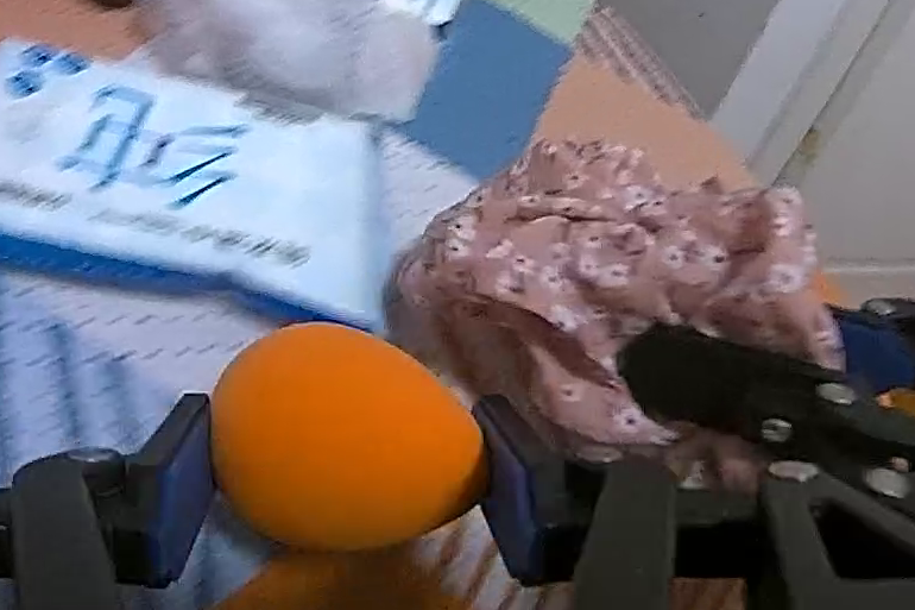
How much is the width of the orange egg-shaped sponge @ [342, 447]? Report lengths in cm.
About 4.5cm.
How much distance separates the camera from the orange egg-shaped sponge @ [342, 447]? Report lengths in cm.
Roughly 13.6cm.
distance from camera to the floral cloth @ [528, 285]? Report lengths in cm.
The camera is 18.0cm from the floral cloth @ [528, 285].
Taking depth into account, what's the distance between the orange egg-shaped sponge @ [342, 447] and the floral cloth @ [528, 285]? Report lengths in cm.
6.2cm or so.
